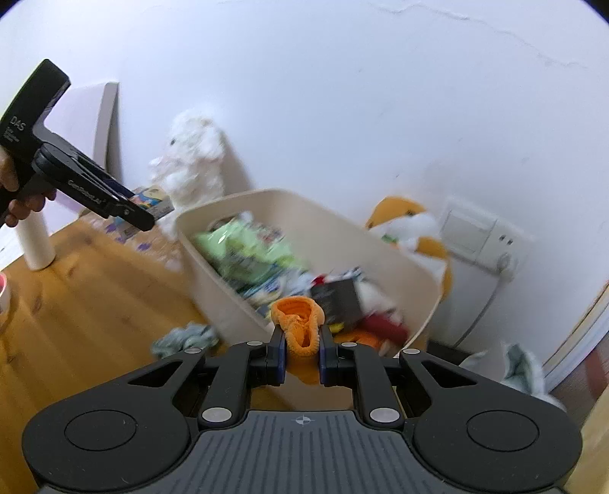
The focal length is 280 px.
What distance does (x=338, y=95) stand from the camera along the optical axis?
37.5 cm

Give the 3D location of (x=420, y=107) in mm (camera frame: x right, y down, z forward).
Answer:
(169, -228, 338)

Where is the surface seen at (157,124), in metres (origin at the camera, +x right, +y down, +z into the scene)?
(-0.334, -0.325, 0.532)

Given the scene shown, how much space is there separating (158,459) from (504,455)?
6.7 centimetres

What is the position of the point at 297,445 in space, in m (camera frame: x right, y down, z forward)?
(-0.001, 0.035, 0.048)

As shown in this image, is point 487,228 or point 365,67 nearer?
point 365,67

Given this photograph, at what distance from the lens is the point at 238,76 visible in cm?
41.2

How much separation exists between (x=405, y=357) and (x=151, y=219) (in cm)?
24.2

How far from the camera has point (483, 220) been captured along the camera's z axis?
0.377 m

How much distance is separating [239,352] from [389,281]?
0.989 feet

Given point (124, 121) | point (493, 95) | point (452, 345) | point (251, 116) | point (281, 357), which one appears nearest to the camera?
point (281, 357)

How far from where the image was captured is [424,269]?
31.7cm

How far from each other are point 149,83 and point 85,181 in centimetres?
50.6

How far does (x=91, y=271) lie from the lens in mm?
385

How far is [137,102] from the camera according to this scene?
1.694 ft

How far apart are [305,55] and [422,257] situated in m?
0.354

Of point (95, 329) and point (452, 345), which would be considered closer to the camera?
point (95, 329)

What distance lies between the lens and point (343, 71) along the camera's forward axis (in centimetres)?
35.0

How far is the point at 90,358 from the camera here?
26.9cm

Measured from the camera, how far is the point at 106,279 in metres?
0.377

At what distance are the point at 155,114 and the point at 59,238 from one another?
348 mm

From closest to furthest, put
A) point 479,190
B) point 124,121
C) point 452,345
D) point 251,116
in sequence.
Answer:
point 479,190, point 251,116, point 452,345, point 124,121
